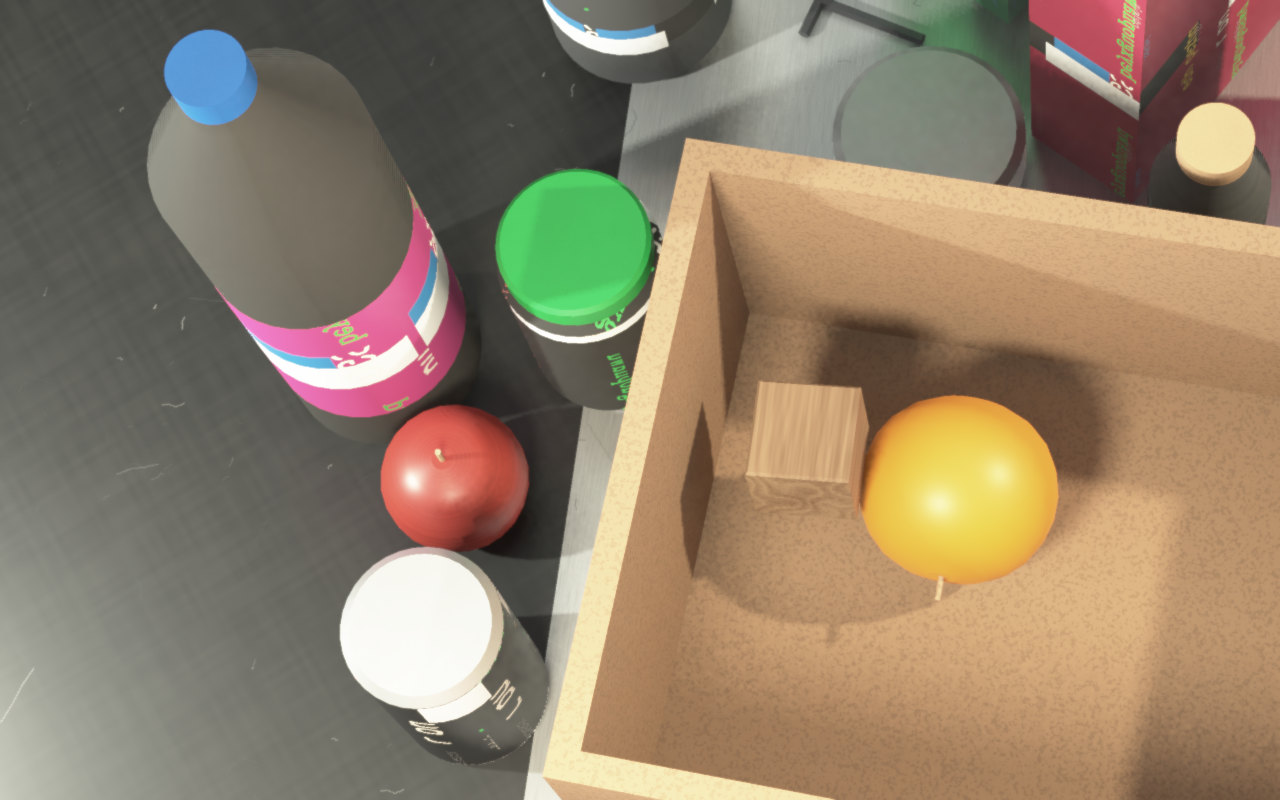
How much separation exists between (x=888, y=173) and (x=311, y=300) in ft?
0.757

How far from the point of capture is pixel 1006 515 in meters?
1.236

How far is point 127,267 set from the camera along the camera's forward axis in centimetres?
140.5

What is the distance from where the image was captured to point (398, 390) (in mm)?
1303

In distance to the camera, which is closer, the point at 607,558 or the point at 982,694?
the point at 607,558

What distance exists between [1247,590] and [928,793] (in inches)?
6.32

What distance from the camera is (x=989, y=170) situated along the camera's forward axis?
4.349ft

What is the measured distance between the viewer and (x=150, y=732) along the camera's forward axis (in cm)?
133.4

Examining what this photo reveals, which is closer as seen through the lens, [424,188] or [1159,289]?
[1159,289]

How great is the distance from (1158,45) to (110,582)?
1.698 feet

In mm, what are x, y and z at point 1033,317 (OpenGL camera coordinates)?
(166, 35, -1279)

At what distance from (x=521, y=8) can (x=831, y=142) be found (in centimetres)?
16.3

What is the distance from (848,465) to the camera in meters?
1.225

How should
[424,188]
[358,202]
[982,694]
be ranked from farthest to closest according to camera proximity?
1. [424,188]
2. [982,694]
3. [358,202]

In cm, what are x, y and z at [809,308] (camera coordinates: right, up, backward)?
(7.4, 4.0, -133.0)

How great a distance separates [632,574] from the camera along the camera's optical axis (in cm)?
117.6

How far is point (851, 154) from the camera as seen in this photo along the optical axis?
1.336 metres
